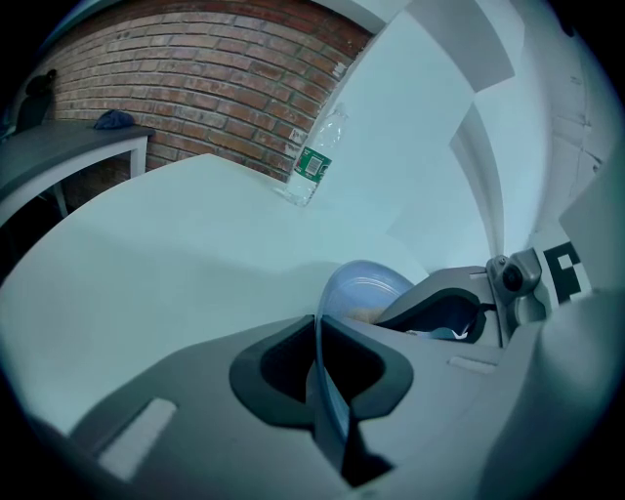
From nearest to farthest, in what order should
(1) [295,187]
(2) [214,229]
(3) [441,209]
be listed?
(2) [214,229], (1) [295,187], (3) [441,209]

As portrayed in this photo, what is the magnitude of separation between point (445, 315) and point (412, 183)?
0.518 meters

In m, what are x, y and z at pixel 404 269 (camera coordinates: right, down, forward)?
(0.245, 0.063, 0.362)

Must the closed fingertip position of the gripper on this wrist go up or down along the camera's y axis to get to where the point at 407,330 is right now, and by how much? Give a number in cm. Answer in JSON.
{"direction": "down", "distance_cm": 1.9}

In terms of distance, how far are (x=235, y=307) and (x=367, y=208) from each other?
49.6cm

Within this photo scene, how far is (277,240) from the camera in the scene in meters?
0.192

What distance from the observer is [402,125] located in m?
0.327

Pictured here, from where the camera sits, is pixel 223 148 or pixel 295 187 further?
pixel 223 148

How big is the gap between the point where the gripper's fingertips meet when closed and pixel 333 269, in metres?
0.102

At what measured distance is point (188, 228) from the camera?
129 mm

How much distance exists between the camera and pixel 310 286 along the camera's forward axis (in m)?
0.160

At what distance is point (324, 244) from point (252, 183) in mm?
212

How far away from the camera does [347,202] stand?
0.468m

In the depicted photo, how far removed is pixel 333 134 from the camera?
239mm

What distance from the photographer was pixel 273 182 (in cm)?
36.4

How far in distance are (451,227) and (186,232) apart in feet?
3.392

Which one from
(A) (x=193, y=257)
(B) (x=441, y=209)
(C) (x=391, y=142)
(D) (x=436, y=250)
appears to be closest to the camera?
(A) (x=193, y=257)

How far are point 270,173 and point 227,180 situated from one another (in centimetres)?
34.0

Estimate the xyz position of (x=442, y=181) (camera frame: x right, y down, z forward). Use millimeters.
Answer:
(532, -269, 468)

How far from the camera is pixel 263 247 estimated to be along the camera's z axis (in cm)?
16.9

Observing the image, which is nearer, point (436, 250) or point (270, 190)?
point (270, 190)

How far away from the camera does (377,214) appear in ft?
1.682

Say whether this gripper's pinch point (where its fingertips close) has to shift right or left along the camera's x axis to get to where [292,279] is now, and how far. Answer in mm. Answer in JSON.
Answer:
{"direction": "left", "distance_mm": 32}

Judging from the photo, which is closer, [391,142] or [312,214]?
[312,214]

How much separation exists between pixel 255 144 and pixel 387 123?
456 mm

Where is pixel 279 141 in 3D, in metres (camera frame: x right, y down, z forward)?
(-0.131, -0.394, 0.478)

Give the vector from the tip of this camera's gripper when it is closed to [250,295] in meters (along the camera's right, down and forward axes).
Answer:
(-0.063, -0.011, 0.007)
